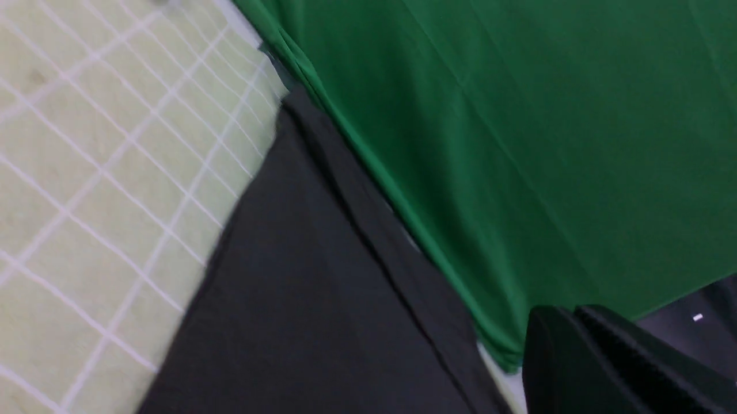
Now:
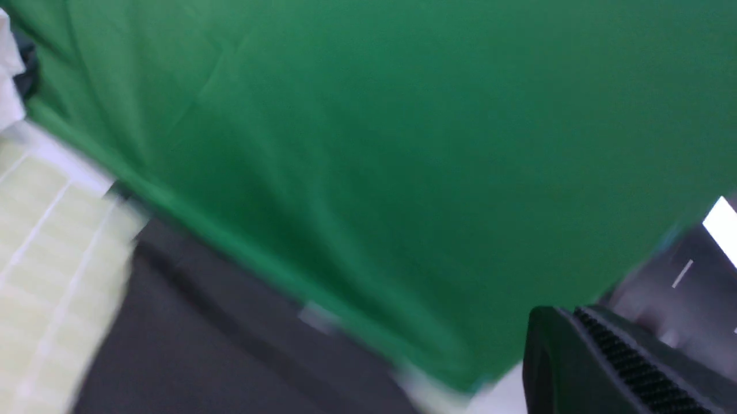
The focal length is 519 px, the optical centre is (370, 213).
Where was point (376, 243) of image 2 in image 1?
[490, 182]
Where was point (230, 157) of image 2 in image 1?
[375, 51]
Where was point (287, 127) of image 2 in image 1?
[443, 31]
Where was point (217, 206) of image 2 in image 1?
[346, 101]
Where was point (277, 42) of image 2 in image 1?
out of view
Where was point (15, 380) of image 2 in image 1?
[185, 183]
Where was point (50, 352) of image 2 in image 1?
[214, 170]
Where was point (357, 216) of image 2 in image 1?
[481, 148]
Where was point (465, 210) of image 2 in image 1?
[596, 169]
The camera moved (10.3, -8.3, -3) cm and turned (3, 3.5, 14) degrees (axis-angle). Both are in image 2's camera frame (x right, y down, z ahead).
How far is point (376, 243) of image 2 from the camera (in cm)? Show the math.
In image 1: (490, 182)
Lens distortion: small
Without the rotation = (490, 182) rotated by (-3, -3.5, -14) degrees = (449, 185)
Shift in x = 449 − 376 = 73 px
Pixels from centre = 449 − 370 = 79 px
Depth = (focal length × move right − pixels from centre × move ahead) / shift = (519 × 10.3 − 79 × (-3)) / 73 = (5345.7 − (-237)) / 73 = 5582.7 / 73 = 76.5 cm
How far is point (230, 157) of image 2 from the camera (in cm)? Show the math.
In image 1: (375, 51)
Lens distortion: small
Without the rotation = (375, 51) rotated by (-3, -3.5, -14) degrees = (308, 87)
Shift in x = 308 − 230 = 78 px
Pixels from centre = 308 − 370 = -62 px
Depth = (focal length × move right − pixels from centre × move ahead) / shift = (519 × 10.3 − (-62) × (-3)) / 78 = (5345.7 − 186) / 78 = 5159.7 / 78 = 66.1 cm
